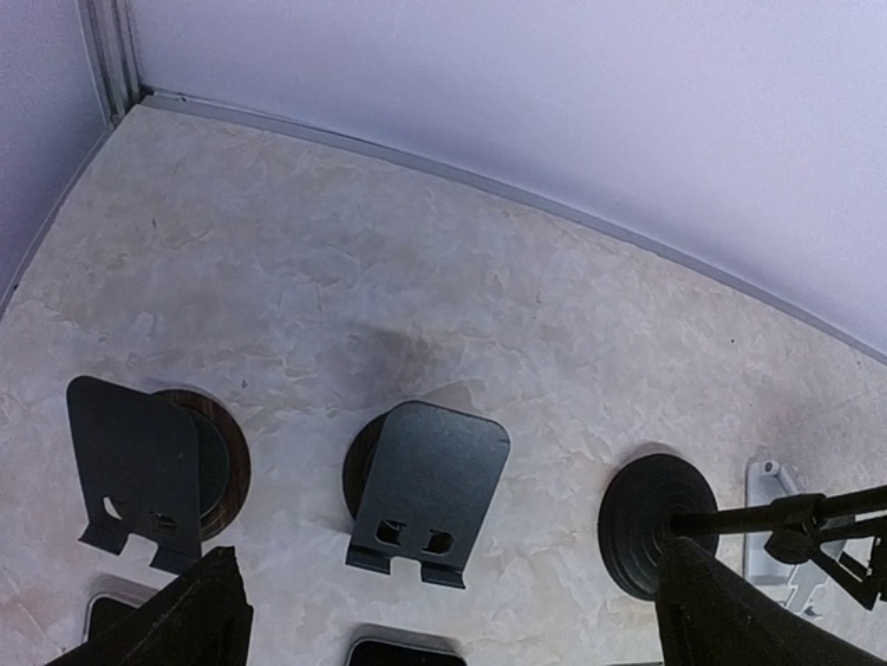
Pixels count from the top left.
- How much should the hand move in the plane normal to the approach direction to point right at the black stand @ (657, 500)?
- Go 15.3cm to the right and 15.9cm down.
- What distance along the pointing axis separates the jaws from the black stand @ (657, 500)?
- 16.8cm more.
